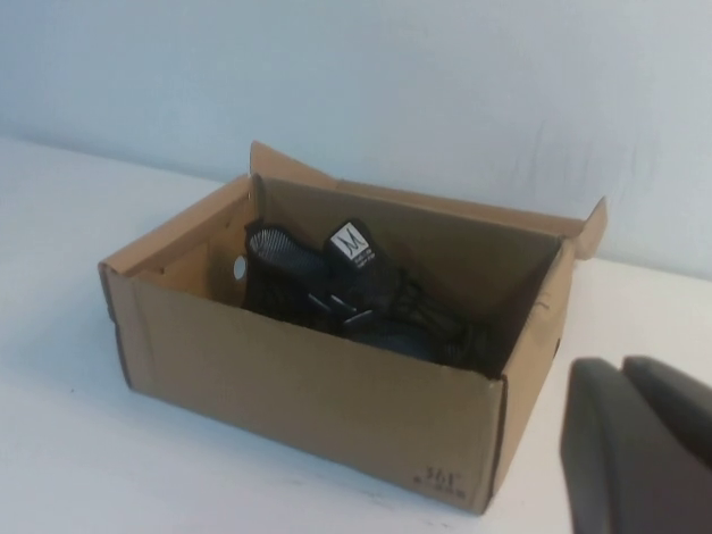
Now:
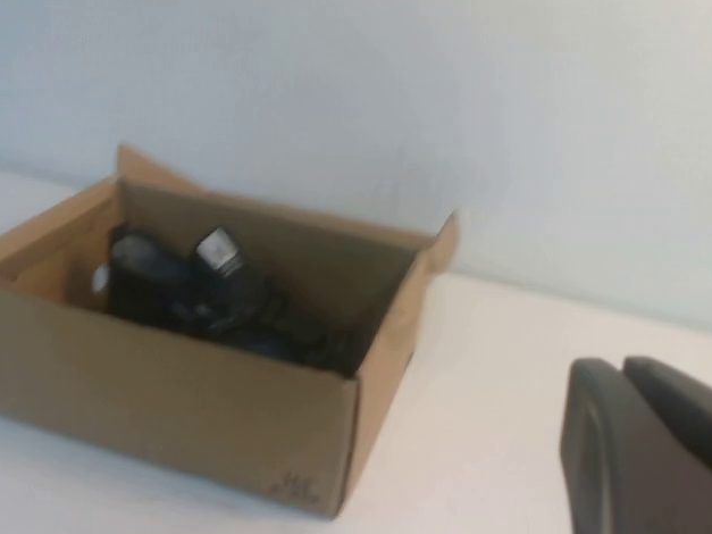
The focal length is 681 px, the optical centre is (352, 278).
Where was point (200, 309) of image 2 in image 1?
[335, 301]
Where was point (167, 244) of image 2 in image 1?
[300, 237]
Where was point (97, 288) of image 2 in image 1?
[237, 277]
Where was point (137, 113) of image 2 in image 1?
[268, 107]
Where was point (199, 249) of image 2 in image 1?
[331, 242]
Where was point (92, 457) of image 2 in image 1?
[237, 447]
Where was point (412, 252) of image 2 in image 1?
[557, 241]
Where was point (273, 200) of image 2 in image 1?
[401, 187]
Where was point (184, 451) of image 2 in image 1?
[325, 445]
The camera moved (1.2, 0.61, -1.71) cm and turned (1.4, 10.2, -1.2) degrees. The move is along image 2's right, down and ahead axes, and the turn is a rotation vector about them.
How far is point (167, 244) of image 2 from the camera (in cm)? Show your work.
Match in image 1: (300, 237)
Lens distortion: small
Corrected for the turn = (300, 237) rotated by (-1.4, -10.2, 1.2) degrees = (176, 250)
Parallax in x = 176 − 167 = 9 px, too small to triangulate
Estimated depth ≈ 68.1 cm
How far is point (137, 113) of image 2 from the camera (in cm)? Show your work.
Match in image 1: (268, 107)
Lens distortion: small
Corrected for the turn = (268, 107) rotated by (-1.4, -10.2, 1.2) degrees = (145, 115)
Parallax in x = 145 − 137 = 8 px, too small to triangulate
Estimated depth ≈ 86.9 cm
